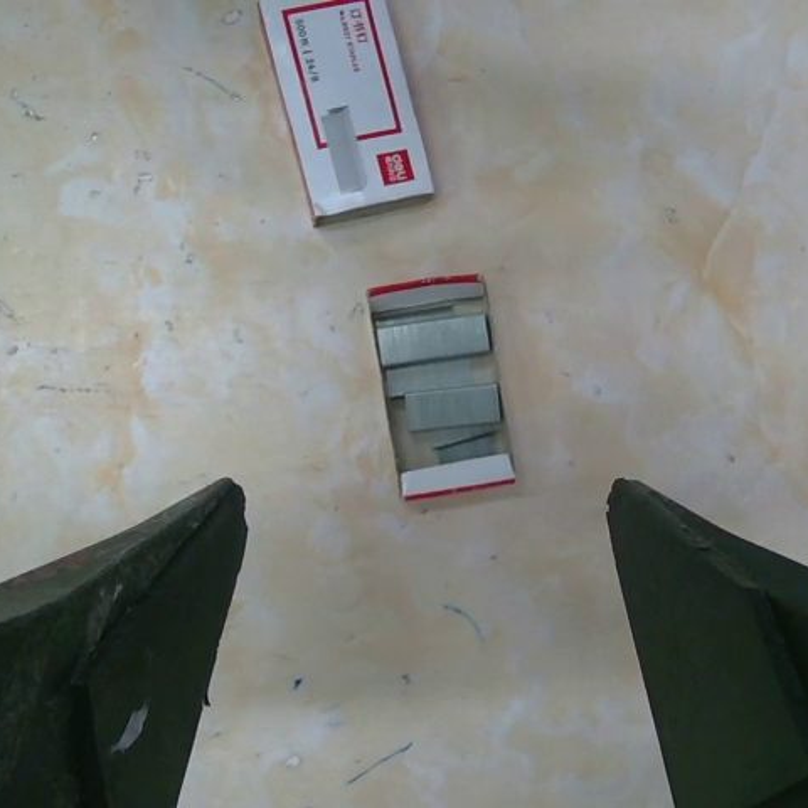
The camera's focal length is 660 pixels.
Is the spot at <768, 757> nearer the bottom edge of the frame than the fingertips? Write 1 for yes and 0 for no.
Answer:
1
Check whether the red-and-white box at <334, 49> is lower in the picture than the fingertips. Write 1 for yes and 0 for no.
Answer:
0
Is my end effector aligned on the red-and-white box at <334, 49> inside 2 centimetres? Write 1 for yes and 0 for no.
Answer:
0
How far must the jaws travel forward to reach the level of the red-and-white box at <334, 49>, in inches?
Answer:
around 5.2 inches
